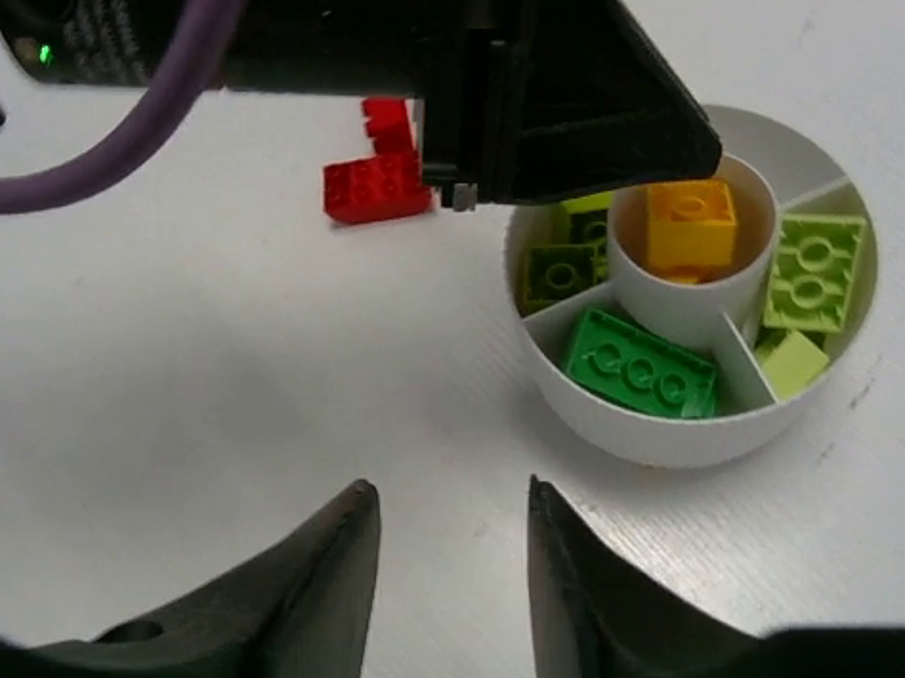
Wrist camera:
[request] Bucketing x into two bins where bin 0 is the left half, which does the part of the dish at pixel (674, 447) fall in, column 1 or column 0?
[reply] Column 1.
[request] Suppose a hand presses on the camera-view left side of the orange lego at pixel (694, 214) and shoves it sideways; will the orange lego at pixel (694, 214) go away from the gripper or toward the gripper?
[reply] Away from the gripper.
